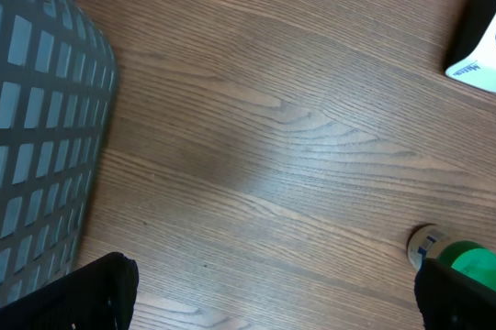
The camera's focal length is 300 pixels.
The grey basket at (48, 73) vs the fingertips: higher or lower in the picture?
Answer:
Higher.
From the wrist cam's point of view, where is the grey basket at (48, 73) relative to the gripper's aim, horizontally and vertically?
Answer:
Left by 0.145 metres, then up by 0.042 metres.
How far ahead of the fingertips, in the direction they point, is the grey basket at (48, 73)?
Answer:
0.126 metres.
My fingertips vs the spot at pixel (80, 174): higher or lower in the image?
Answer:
Lower.
